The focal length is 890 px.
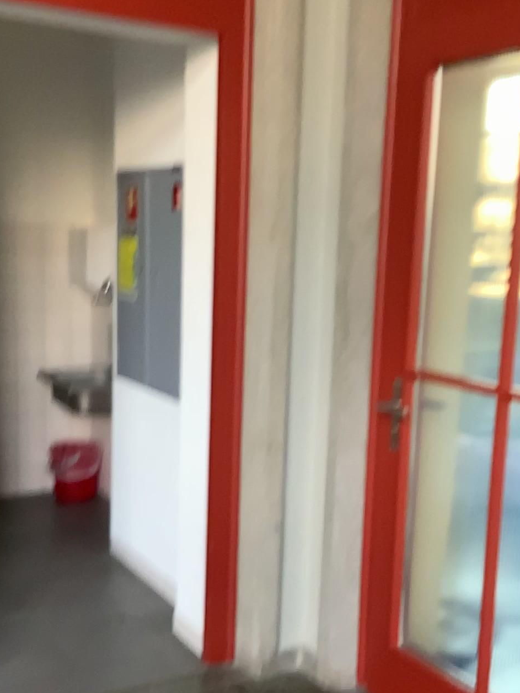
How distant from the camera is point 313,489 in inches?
119

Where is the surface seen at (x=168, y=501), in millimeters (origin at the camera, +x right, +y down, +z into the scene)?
(-361, 616, 3513)

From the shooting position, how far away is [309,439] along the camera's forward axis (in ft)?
9.89

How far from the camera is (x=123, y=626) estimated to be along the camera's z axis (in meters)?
3.30

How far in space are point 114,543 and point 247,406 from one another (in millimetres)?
1505

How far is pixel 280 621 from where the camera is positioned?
3053mm

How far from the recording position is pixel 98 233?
5.01 m

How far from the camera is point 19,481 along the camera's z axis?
4974 mm

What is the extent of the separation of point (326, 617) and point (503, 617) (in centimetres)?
79

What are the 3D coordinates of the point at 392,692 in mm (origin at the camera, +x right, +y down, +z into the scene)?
(418, 1094, 2758)

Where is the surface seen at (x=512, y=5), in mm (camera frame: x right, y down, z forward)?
(645, -871, 2305)

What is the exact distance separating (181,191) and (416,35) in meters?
1.08

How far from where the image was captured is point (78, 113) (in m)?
4.97

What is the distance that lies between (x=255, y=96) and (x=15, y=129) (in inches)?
92.9

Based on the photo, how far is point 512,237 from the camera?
2293 mm

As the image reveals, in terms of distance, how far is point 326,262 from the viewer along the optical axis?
2.94 metres

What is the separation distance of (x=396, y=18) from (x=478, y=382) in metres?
1.12

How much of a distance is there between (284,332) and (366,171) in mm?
580
